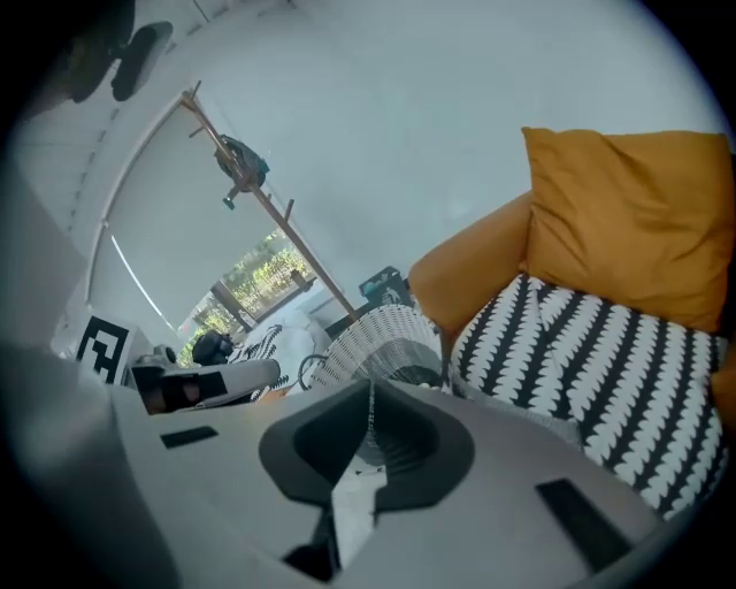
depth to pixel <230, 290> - 135 cm
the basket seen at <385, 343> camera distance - 61 cm
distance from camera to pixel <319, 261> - 111 cm
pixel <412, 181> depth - 97 cm
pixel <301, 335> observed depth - 86 cm
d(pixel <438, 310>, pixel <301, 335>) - 73 cm
